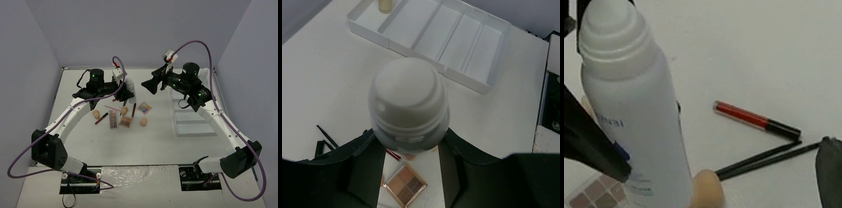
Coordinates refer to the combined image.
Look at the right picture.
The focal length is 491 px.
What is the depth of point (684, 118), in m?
0.576
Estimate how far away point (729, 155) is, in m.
0.541
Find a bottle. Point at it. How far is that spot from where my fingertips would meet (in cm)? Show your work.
Where the fingertips would meet: at (681, 147), depth ≈ 14.9 cm
Bottle: at (639, 108), depth ≈ 23.2 cm
Ahead = object depth - fingertip depth = 23.2 - 14.9 = 8.3 cm
Right of the fingertips ≈ -2.0 cm
Down from the fingertips ≈ -0.7 cm
Distance = √(ahead² + right² + down²) = √(8.3² + (-2.0)² + (-0.7)²) = 8.6 cm
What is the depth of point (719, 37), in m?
0.640
